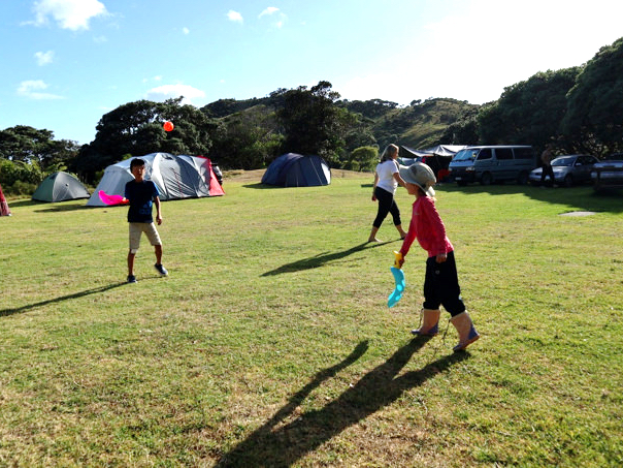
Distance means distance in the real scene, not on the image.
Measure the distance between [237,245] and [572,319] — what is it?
232 inches

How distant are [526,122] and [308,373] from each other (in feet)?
86.2

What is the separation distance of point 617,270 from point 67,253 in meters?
9.00

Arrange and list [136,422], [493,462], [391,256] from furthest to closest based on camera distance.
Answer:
[391,256]
[136,422]
[493,462]

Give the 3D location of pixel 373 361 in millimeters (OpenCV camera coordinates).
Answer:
(505, 1025, 3452)

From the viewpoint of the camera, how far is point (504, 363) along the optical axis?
10.8 feet

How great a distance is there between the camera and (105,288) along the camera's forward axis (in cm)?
578

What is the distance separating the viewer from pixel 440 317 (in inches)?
174

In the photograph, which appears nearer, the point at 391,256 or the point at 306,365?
the point at 306,365

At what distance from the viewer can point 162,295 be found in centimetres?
533

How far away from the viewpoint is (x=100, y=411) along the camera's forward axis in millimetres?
2900

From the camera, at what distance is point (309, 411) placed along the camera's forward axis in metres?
2.83

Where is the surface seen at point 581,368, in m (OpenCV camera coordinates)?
(2.00, 1.00, 3.17)

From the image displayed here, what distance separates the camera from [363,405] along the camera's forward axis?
9.45 ft

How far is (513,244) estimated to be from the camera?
7.31m

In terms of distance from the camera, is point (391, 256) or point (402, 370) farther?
point (391, 256)

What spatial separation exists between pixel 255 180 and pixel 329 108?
41.3 feet

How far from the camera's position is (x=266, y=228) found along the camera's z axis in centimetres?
1031

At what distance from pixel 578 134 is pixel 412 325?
22.3 meters

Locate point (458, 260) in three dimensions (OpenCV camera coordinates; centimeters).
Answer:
(218, 40, 633)

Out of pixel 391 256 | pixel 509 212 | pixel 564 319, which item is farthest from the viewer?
pixel 509 212

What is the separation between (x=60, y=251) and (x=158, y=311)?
4.85 metres

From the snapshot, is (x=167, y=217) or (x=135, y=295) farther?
(x=167, y=217)
